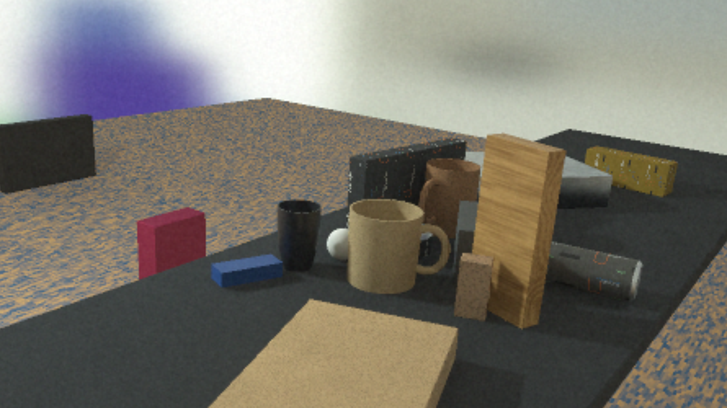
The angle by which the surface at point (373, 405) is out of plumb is 90°.
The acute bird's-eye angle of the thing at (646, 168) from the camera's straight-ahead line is 50°.
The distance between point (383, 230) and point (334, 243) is 5 inches.
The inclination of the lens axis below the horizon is 17°.
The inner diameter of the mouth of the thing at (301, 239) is 2 inches.
